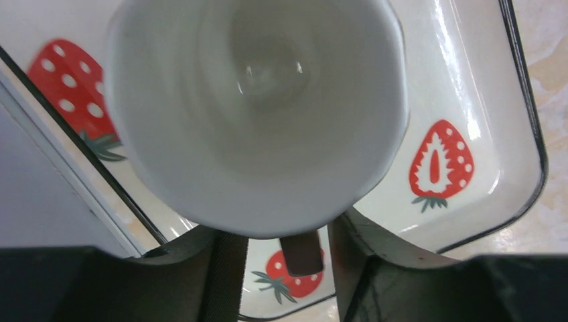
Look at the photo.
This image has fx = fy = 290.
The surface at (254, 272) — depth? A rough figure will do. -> 24 centimetres
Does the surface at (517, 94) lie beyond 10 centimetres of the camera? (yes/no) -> yes
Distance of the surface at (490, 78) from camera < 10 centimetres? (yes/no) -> no
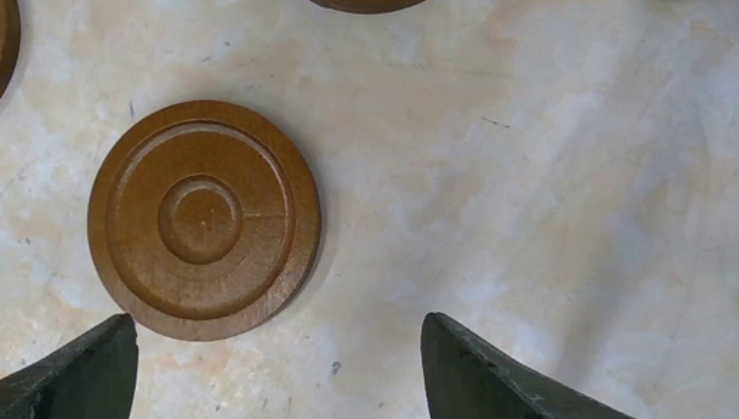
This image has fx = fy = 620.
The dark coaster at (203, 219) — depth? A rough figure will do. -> 28 centimetres
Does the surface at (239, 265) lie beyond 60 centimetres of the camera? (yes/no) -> no
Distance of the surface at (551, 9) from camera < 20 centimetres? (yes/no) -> no
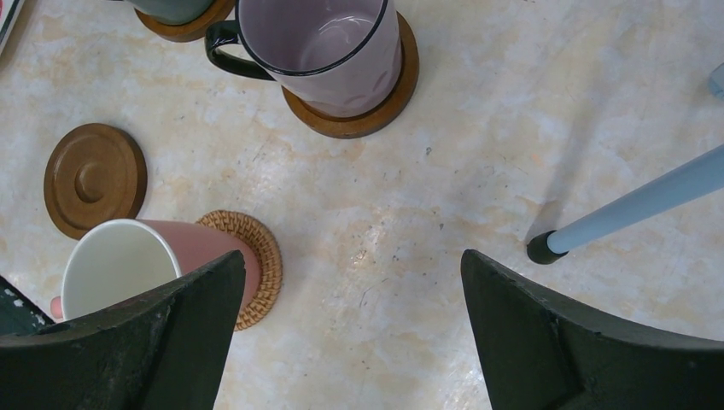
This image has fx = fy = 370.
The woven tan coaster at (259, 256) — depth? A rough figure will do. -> 30 centimetres
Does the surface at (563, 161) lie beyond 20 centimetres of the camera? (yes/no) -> yes
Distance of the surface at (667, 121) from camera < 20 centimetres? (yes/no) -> no
